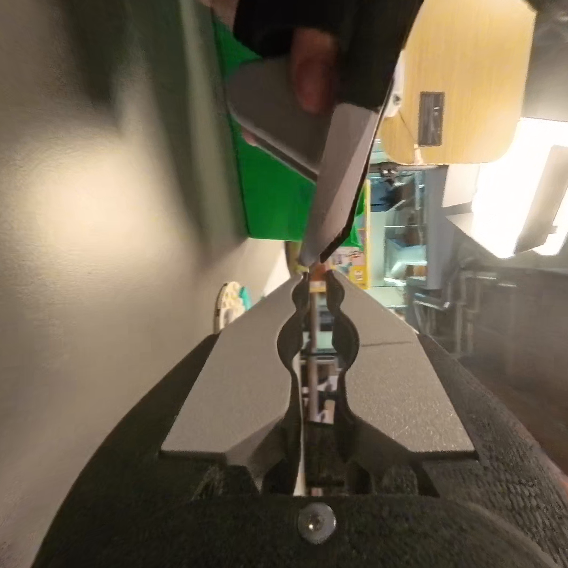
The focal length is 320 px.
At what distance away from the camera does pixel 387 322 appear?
0.097 m

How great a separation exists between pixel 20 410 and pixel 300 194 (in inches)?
8.77

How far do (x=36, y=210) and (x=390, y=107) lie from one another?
45.4cm

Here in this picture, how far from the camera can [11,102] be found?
0.086 meters

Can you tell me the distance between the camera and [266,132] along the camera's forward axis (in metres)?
0.128

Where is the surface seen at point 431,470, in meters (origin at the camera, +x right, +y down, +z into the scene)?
(0.029, 0.036, 0.056)

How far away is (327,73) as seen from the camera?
0.373 feet

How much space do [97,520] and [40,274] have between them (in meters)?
0.061

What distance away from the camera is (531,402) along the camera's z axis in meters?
3.290

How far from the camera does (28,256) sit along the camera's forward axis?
0.283ft

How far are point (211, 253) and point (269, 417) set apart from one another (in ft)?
0.488

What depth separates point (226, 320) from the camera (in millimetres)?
213

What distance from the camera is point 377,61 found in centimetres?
10.4

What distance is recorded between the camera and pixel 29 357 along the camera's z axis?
0.085 meters

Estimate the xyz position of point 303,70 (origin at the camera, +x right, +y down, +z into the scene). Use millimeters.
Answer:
(9, -73, 115)

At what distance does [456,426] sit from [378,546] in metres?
0.032

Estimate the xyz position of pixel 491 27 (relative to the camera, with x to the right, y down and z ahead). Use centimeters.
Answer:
(29.6, -35.7, 43.6)

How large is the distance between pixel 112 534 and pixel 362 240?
54.3cm
